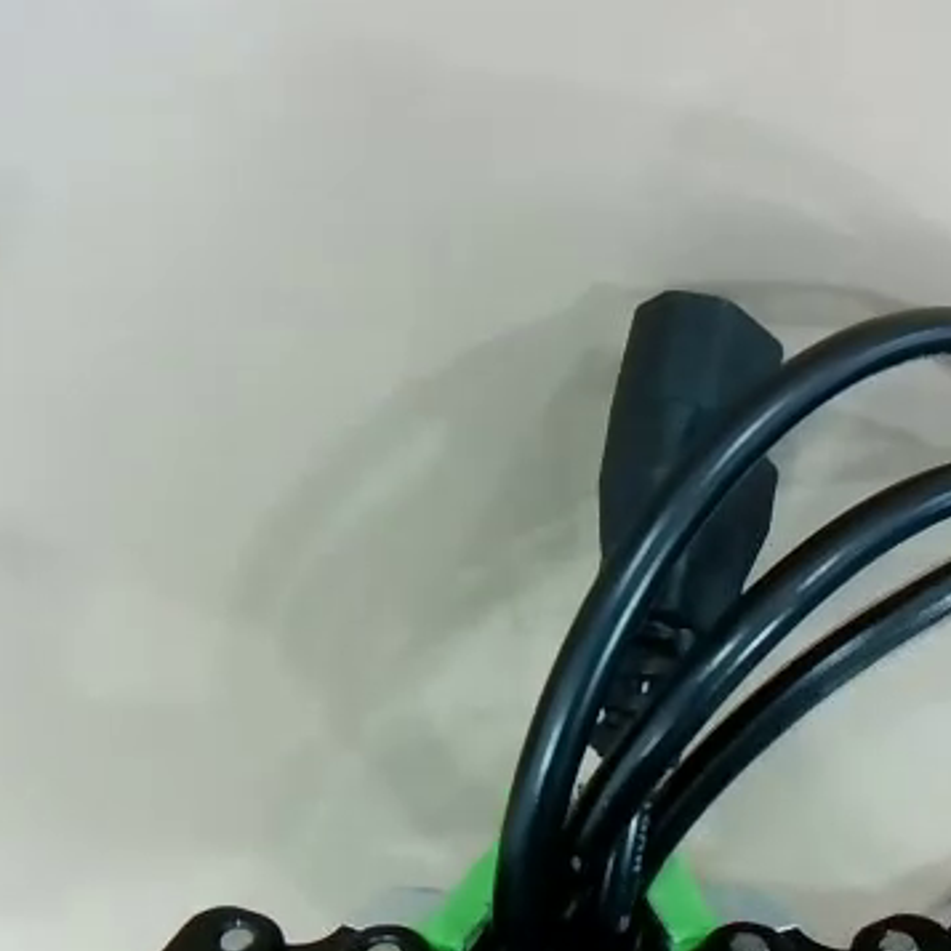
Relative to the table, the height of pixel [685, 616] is 3.2 cm.
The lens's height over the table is 13.9 cm.
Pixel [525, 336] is 0.0 cm above the table.
